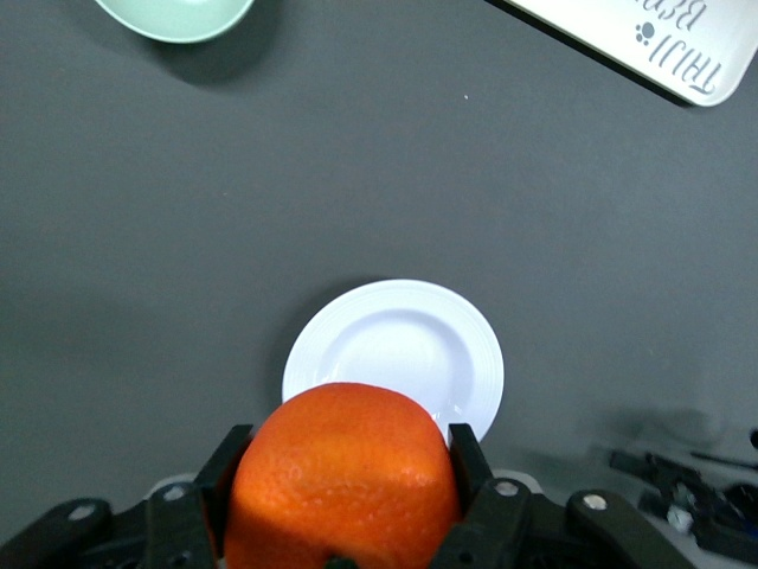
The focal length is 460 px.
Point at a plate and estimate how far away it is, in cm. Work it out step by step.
Pixel: (397, 353)
Endpoints: (302, 329), (504, 376)
Apparent size = sqrt((504 - 302)**2 + (376 - 329)**2) = 207 px
True size ~ 20.5 cm
Distance from the camera = focal length * true size / apparent size = 460 * 20.5 / 207 = 45.6 cm
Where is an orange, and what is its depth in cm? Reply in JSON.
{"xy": [345, 475], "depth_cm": 11.4}
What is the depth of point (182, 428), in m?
0.461
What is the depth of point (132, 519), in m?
0.110
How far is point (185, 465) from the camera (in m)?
0.470
